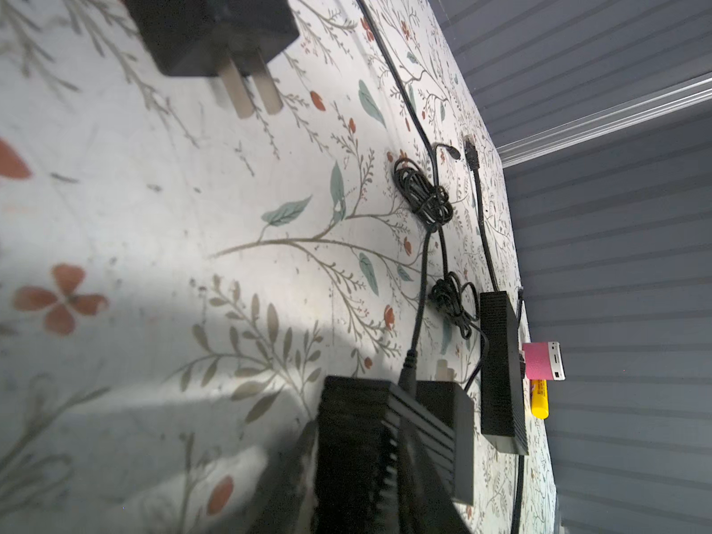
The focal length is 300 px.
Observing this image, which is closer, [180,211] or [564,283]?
[180,211]

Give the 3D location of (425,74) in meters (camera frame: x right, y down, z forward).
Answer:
(0.068, -0.178, 0.295)

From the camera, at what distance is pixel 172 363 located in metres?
0.072

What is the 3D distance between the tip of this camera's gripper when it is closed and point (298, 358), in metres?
0.030

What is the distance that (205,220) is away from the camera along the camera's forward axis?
8.4 centimetres

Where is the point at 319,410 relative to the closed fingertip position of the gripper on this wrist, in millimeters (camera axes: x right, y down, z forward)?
(-12, -3, 12)

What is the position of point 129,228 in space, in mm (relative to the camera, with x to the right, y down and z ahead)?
(-52, -8, 68)

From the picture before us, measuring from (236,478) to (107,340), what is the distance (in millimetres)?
47

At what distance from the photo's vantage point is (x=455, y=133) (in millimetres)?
363

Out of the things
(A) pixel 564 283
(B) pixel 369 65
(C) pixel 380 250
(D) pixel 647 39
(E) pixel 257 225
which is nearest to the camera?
(E) pixel 257 225

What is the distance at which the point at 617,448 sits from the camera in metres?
0.606

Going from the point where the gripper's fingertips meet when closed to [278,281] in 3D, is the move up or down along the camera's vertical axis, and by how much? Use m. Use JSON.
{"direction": "up", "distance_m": 0.046}

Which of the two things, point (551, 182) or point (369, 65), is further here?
point (551, 182)

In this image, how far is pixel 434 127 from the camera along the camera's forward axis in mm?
294

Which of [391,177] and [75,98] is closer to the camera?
[75,98]

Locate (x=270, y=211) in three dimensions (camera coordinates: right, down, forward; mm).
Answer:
(-30, -18, 104)

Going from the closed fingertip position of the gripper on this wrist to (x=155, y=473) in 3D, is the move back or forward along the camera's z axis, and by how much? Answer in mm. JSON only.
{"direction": "back", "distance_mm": 29}

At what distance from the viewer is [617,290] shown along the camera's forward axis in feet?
2.052

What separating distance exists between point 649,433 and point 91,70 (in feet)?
2.901

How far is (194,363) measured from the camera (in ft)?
0.247

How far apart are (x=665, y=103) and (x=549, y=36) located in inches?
13.97

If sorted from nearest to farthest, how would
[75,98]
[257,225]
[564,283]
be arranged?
1. [75,98]
2. [257,225]
3. [564,283]

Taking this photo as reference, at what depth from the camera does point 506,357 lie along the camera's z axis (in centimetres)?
28.9

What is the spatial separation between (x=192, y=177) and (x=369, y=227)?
92mm

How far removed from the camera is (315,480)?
0.092 meters

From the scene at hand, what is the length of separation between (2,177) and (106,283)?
2.3 cm
